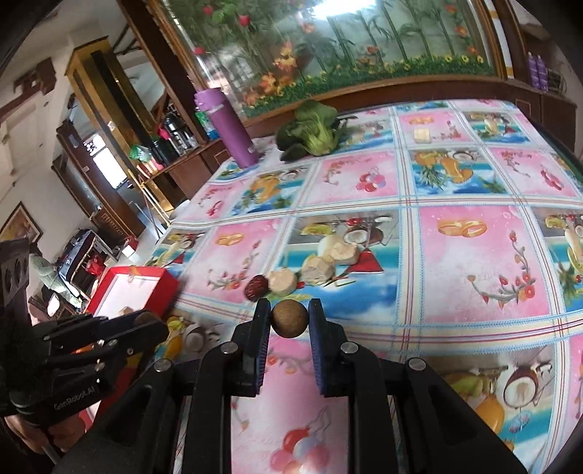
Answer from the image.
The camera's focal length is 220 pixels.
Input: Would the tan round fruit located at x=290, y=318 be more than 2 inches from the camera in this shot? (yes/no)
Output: yes
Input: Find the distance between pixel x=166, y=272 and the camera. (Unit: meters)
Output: Roughly 0.254 meters from the viewpoint.
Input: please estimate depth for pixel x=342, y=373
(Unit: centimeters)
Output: Around 6.7 centimeters.
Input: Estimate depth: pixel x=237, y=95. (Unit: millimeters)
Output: Roughly 1191 millimeters.
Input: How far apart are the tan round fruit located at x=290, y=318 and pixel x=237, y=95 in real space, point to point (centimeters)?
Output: Somewhere around 152.1 centimeters.
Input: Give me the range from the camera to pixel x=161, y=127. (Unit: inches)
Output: Approximately 59.4 inches.
